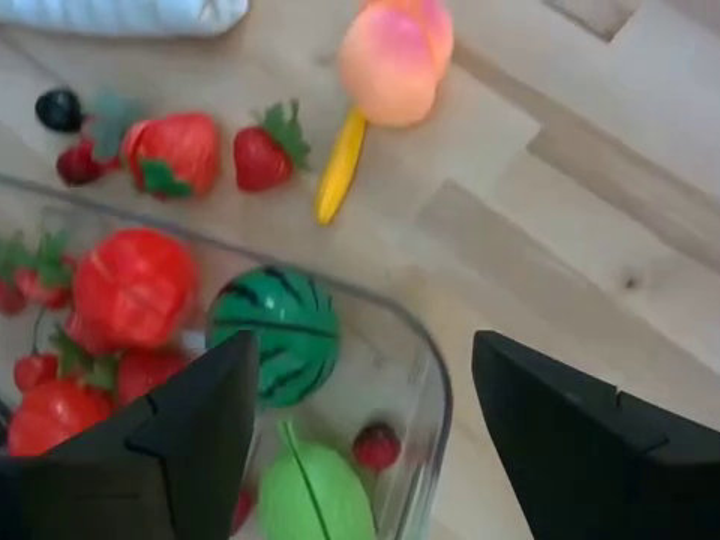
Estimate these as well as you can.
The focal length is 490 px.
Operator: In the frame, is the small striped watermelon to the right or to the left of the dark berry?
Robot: right
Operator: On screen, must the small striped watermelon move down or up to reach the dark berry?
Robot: up
